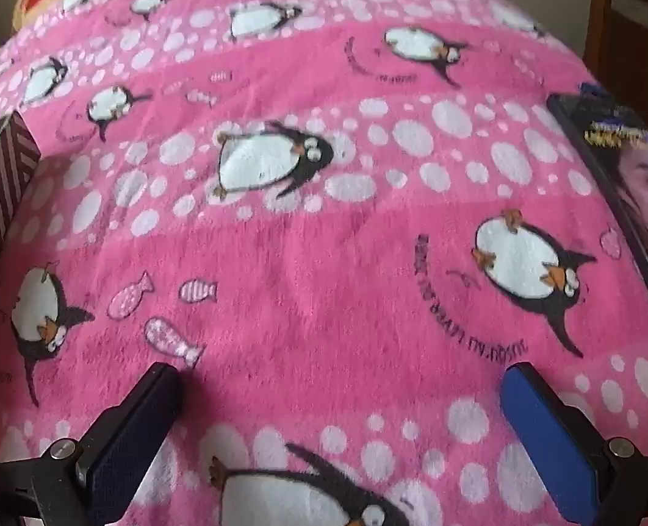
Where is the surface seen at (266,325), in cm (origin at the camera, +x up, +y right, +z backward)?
(-2.0, -1.8, -11.7)

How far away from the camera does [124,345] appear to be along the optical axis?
0.12 meters

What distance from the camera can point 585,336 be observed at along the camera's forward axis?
0.10m

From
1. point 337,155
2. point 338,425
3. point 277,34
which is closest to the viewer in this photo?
point 338,425

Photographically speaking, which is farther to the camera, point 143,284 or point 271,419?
point 143,284

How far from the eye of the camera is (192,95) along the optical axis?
186 mm

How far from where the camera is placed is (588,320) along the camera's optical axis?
0.346ft

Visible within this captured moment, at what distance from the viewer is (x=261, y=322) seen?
0.386ft

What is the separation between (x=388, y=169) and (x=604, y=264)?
9.4cm

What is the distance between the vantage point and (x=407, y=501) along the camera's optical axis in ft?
0.28

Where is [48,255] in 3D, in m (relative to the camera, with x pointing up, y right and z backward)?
(0.003, -0.130, -0.143)

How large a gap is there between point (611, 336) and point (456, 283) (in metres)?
0.06

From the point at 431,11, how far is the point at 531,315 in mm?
194

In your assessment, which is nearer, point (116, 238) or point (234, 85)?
point (116, 238)

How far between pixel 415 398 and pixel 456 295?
0.04 metres

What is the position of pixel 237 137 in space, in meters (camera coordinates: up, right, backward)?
(0.058, -0.040, -0.163)

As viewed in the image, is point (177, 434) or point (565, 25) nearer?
point (177, 434)

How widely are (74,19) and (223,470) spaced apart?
0.41m

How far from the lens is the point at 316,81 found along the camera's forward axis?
174mm

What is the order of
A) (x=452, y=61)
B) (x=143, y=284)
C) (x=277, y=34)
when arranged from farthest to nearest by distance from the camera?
(x=277, y=34) > (x=452, y=61) > (x=143, y=284)

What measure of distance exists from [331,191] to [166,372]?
0.285ft

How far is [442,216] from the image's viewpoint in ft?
0.43

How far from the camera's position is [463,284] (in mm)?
118
